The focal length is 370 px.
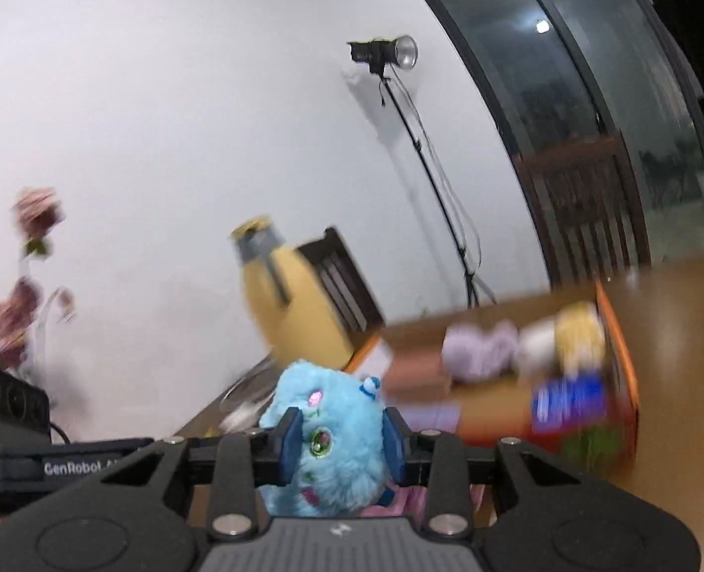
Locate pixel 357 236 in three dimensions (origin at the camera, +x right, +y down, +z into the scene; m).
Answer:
(0.024, -0.201, 1.490)

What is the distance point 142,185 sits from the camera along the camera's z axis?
777mm

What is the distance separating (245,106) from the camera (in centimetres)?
113.9

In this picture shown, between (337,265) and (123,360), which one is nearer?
(123,360)

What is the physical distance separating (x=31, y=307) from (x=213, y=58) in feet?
3.51

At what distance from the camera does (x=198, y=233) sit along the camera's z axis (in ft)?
2.91

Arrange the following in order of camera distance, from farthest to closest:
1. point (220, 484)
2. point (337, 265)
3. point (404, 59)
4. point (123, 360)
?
point (404, 59)
point (337, 265)
point (123, 360)
point (220, 484)

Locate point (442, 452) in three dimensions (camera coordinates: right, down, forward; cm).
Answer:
(2.3, 4.2, 8.4)

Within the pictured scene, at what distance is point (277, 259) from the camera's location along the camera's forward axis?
0.61 meters

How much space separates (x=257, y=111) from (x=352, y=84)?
896 mm

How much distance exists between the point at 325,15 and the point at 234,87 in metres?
1.12

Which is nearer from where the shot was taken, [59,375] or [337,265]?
[59,375]

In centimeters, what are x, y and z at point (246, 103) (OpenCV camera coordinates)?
(-36.2, -65.7, 114.9)

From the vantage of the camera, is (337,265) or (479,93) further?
(479,93)

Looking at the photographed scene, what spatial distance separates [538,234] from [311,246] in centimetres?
125.2

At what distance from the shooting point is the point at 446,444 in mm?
89

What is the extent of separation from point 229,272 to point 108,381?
432 mm

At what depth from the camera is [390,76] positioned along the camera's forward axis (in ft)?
5.46

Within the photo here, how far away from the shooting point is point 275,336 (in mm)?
632

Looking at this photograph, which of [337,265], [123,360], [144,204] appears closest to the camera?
[123,360]

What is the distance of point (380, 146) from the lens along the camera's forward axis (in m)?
1.89

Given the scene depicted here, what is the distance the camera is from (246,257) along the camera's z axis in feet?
2.05

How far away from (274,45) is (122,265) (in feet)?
4.08
